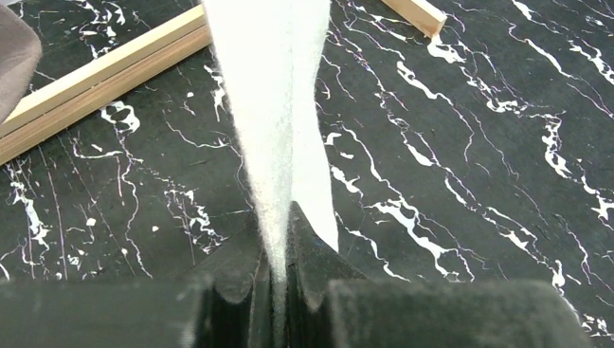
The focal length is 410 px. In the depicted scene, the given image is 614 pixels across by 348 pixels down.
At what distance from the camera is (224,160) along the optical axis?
339mm

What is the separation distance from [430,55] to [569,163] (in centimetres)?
16.1

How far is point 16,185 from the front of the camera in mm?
309

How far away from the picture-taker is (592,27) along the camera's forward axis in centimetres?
45.9

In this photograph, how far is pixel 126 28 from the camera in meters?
0.389

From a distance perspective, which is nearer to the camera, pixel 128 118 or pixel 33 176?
pixel 33 176

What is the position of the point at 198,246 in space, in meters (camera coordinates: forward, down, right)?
(0.306, 0.054, -0.082)

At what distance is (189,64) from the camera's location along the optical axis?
377mm

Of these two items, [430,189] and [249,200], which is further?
[430,189]

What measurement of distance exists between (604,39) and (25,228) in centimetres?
58.7

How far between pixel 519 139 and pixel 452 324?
0.397 m

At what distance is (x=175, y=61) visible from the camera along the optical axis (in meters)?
0.371

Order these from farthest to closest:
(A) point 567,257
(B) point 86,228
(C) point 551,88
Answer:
(C) point 551,88
(A) point 567,257
(B) point 86,228

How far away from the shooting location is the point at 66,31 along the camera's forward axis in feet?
1.243

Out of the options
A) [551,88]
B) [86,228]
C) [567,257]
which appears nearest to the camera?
[86,228]

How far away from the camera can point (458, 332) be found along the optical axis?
32 mm

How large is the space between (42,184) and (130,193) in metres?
0.070

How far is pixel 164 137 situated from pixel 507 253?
294mm

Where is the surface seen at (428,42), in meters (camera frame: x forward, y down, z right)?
(0.422, -0.136, 0.125)

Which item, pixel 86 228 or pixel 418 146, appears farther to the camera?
pixel 418 146

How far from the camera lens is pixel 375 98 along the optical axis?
0.384m

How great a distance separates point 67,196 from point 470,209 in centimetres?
32.4

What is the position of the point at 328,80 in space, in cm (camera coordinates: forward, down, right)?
(38.7, -8.9, 2.0)
